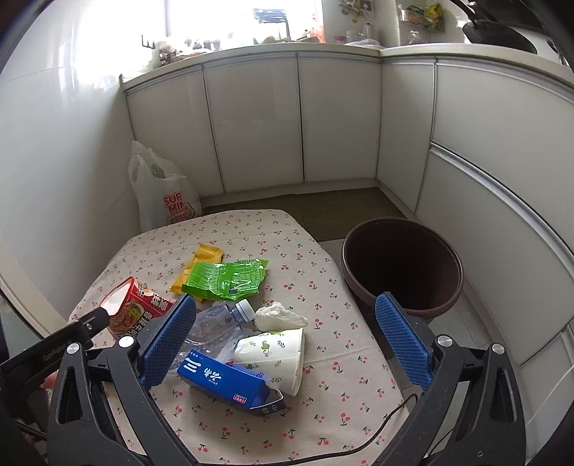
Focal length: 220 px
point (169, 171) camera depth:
84 centimetres
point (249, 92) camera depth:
79 centimetres
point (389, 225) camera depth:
47 centimetres
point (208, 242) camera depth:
49 centimetres
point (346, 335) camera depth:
29 centimetres
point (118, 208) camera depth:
70 centimetres
